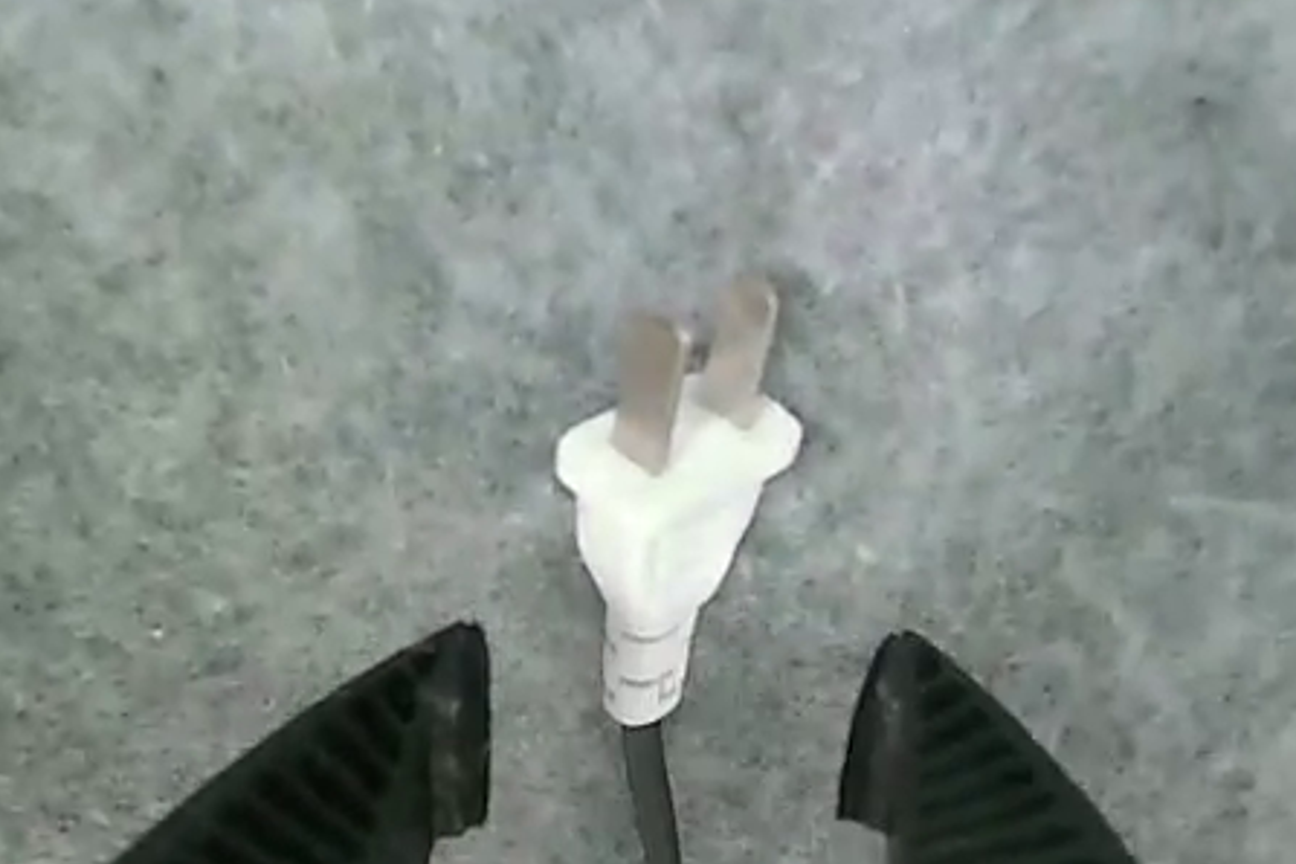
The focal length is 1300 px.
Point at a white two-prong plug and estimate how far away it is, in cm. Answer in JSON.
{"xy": [668, 474], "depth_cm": 13.6}
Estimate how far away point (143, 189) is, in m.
0.13
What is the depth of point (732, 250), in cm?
13.1
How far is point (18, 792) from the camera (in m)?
0.16
